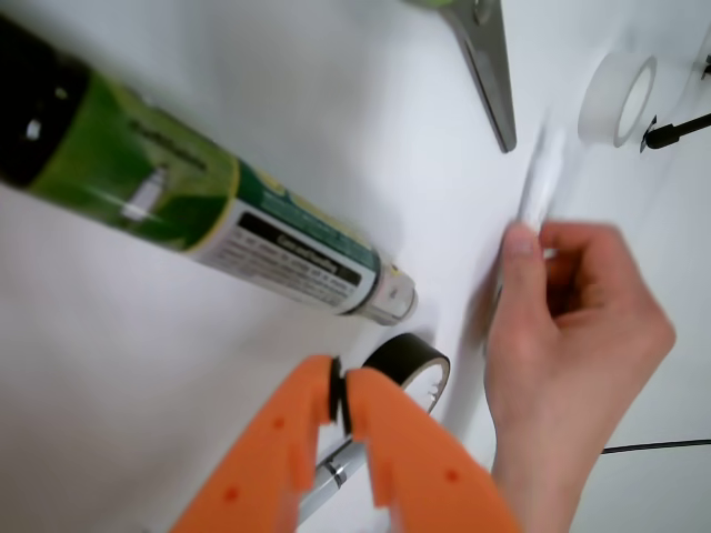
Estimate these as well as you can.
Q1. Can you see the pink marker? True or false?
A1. False.

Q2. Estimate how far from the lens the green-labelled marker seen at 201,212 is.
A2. 2.2 inches.

